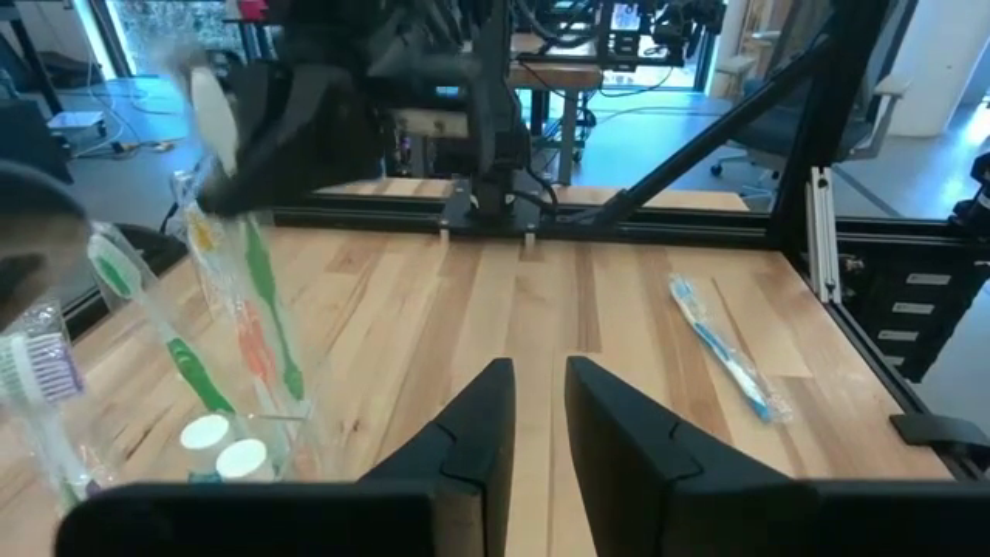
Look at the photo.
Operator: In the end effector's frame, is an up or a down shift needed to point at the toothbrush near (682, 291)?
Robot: It's down in the gripper's frame.
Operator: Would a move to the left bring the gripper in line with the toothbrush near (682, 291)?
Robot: no
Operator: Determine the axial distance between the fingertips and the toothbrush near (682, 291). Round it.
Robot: 38 cm or so.
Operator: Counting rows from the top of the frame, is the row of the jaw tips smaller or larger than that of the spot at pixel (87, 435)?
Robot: The row number is smaller for the jaw tips.
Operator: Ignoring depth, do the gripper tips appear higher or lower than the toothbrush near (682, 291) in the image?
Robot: The gripper tips are lower in the image.
